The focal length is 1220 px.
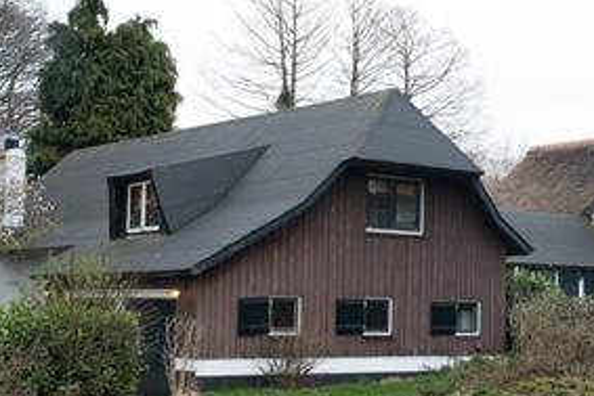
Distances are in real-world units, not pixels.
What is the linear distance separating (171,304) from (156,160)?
9057 millimetres

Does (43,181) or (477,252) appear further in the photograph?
(43,181)

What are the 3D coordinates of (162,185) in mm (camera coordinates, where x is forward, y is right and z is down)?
(24451, -2638, -247)

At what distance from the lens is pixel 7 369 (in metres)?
17.6

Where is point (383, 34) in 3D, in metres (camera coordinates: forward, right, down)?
(47.47, 3.35, -6.37)

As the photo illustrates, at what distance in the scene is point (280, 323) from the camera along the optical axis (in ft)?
74.6

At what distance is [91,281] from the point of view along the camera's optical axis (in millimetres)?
20276

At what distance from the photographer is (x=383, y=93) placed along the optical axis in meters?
25.7

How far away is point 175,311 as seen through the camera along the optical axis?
22.2m

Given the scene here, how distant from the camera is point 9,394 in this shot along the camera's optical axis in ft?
59.2

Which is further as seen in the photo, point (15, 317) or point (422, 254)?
point (422, 254)

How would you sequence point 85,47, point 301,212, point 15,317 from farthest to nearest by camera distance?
point 85,47 > point 301,212 > point 15,317

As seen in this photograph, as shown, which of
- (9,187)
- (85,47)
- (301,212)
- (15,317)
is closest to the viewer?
(15,317)

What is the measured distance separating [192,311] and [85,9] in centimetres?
2291

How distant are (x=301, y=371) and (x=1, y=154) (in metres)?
13.6

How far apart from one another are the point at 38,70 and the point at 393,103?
2085 cm

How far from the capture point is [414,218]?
80.9ft

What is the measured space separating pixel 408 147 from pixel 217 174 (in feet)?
13.0

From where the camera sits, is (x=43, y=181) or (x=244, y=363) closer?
(x=244, y=363)

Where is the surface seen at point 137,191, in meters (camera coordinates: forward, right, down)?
(26.13, -3.34, -0.13)

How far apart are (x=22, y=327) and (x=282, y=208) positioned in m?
5.66

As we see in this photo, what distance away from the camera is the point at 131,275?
2293cm

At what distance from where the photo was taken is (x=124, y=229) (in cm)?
2619
